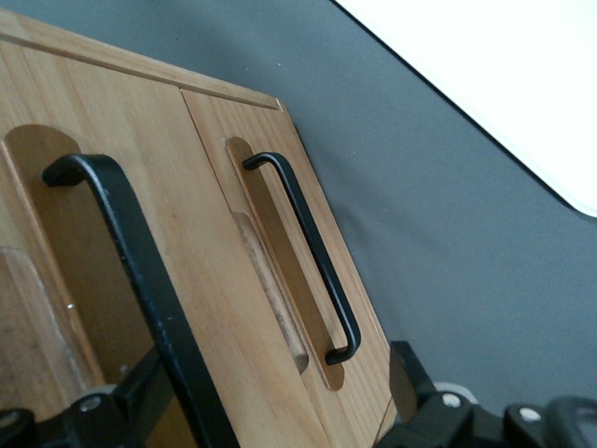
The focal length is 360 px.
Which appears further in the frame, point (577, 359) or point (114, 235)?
point (577, 359)

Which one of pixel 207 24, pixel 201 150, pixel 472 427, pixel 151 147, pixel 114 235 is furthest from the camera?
pixel 207 24

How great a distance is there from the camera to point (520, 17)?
29.4 centimetres

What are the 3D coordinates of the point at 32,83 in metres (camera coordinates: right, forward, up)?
(-0.118, 0.155, 0.062)

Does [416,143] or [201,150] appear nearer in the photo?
[201,150]

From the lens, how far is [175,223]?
0.647 ft

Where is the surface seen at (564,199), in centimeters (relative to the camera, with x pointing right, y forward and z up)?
(22.6, 30.7, 2.2)

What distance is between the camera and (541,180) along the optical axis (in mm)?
313

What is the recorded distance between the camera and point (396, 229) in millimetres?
378

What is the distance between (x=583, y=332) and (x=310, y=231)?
0.889ft

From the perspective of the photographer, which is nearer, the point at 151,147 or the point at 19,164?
the point at 19,164

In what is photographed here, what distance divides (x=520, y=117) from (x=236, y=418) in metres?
0.32

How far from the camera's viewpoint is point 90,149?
16.7 cm

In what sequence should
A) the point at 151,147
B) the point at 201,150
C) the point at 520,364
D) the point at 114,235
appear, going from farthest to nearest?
the point at 520,364, the point at 201,150, the point at 151,147, the point at 114,235

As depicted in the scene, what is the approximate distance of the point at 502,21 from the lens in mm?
300

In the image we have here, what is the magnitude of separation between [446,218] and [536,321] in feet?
0.42

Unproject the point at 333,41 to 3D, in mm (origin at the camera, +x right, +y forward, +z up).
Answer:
(31, 366, 188)

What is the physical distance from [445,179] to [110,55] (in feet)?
0.95

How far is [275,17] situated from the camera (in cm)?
38.6

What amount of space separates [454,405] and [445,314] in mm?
306

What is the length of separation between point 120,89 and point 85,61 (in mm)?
20

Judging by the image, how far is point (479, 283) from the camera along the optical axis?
35.2 cm

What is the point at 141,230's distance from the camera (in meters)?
0.13
